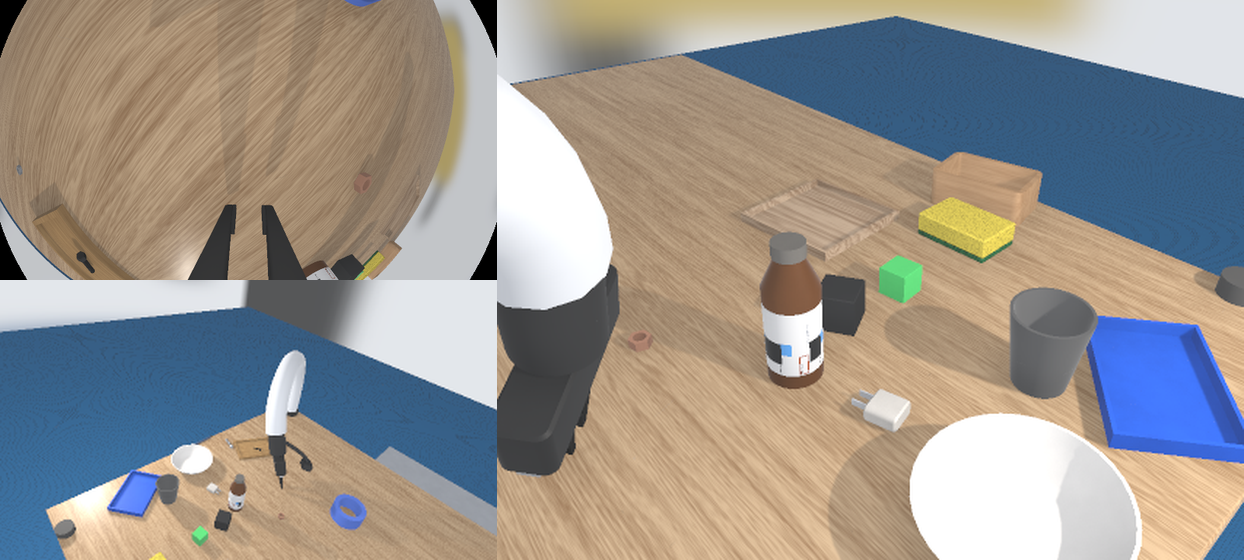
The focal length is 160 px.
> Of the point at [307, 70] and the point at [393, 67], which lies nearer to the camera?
The point at [307, 70]
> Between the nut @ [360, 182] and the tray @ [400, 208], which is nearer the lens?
The nut
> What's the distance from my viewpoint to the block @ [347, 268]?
Approx. 0.170 metres
